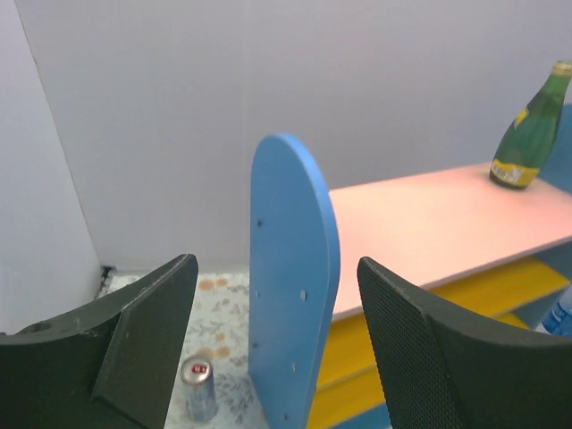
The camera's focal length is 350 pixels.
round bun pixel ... No round bun visible.
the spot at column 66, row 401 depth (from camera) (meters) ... 0.062
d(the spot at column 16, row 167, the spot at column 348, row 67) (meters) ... 0.629
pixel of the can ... column 199, row 386
